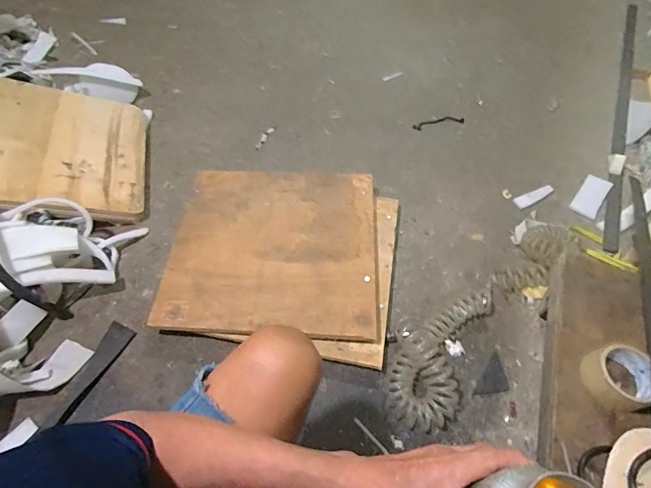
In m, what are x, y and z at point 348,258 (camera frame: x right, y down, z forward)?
(0.053, 0.034, 0.921)

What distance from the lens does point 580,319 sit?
723 millimetres

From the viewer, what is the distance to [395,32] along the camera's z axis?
5.632 feet

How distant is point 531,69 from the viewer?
1.557 metres

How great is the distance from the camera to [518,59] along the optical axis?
1.600m

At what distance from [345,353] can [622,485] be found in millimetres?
471

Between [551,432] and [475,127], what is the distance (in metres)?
1.005

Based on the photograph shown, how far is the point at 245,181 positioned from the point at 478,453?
0.879 metres

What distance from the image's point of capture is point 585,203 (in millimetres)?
1156

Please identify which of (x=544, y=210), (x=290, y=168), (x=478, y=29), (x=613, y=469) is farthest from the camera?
(x=478, y=29)

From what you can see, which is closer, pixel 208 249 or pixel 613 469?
pixel 613 469

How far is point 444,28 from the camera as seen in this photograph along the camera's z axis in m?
1.737

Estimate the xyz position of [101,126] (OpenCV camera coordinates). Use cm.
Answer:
(-67.0, -35.1, 117.2)

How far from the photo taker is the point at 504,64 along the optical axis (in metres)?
1.566

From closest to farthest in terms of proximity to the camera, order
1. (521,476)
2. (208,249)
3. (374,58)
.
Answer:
1. (521,476)
2. (208,249)
3. (374,58)

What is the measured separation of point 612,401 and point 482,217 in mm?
577

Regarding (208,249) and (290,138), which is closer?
(208,249)

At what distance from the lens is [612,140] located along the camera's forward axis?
52.25 inches

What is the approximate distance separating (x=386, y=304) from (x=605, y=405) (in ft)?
1.386

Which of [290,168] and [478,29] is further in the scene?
[478,29]

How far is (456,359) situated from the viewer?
87.5 cm

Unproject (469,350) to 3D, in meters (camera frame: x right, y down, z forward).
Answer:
(0.316, 0.236, 0.887)

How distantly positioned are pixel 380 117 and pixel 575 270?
0.812m
